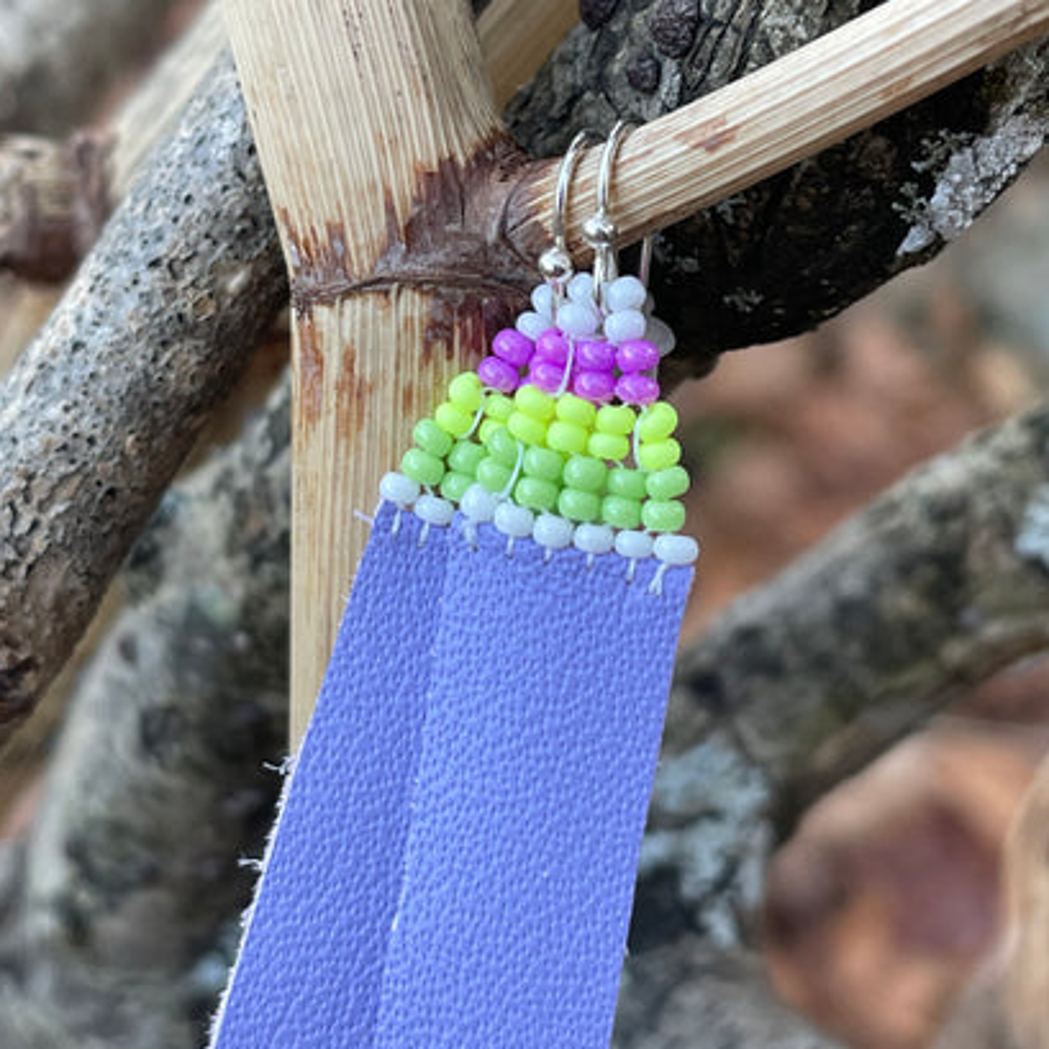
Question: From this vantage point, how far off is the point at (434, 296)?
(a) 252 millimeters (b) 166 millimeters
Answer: (b)

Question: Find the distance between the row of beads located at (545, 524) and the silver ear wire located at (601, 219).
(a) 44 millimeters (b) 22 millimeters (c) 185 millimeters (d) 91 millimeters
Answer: (b)

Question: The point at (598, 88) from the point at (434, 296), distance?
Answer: 22 millimeters

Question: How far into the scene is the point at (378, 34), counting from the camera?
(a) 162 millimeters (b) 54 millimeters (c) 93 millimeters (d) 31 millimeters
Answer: (a)

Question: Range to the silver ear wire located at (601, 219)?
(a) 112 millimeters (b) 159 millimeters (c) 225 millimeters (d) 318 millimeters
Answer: (b)

